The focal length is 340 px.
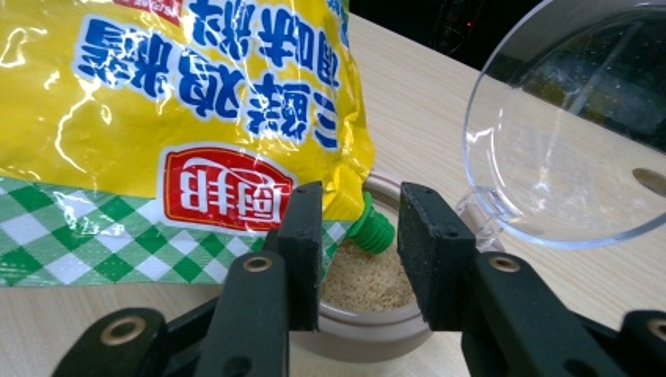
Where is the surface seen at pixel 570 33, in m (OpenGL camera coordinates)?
(0.080, 0.052, -0.113)

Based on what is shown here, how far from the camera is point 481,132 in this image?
136 mm

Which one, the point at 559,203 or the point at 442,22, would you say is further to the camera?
the point at 442,22

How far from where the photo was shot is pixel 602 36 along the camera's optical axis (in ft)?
0.36

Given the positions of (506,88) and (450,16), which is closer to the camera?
(506,88)

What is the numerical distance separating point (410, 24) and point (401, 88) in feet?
4.66

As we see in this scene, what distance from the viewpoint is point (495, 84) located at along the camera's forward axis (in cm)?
13.1

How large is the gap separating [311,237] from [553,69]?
11.1 cm

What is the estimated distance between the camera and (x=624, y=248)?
282 mm

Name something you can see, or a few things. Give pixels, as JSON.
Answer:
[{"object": "small jar", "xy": [369, 314]}]

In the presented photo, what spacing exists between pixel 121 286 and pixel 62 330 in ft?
0.10

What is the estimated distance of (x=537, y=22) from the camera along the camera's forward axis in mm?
113

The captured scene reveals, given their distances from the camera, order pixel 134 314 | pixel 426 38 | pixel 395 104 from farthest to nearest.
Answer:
pixel 426 38
pixel 395 104
pixel 134 314

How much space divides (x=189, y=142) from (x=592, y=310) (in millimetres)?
276

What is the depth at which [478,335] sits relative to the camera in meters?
0.07

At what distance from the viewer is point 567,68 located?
120 millimetres

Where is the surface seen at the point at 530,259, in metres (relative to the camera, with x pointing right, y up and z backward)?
(0.150, -0.053, -0.256)

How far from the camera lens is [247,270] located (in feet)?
0.22
